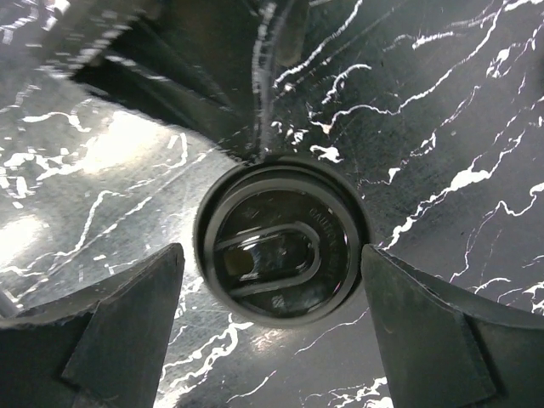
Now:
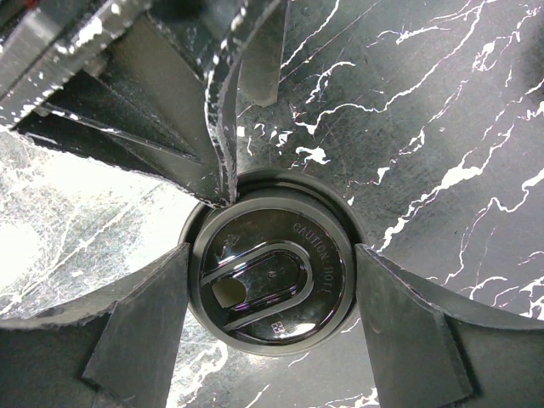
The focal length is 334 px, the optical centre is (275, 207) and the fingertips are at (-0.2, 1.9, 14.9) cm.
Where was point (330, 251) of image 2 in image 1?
[339, 239]
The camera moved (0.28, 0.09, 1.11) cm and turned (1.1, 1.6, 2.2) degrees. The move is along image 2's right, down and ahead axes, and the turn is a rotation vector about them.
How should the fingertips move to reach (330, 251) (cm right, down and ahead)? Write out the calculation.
Same point in image 1: (339, 239)
Lens distortion: small
Corrected for the turn = (339, 239) rotated by (-1.1, -1.6, -2.2) degrees = (331, 243)
Shift in y = 243 - 251 = -8 px, too small to triangulate
Depth: about 13.7 cm
Right of the camera = (x - centre x) * depth / focal length = (330 - 275) * 13.7 / 334 = 2.3 cm
Down from the camera = (y - centre y) * depth / focal length = (251 - 207) * 13.7 / 334 = 1.8 cm
From the fingertips = (right, down, depth) - fingertips = (2.3, 1.8, 13.7) - (-0.2, 1.9, 14.9) = (2.5, -0.1, -1.2) cm
Between the fingers? maybe
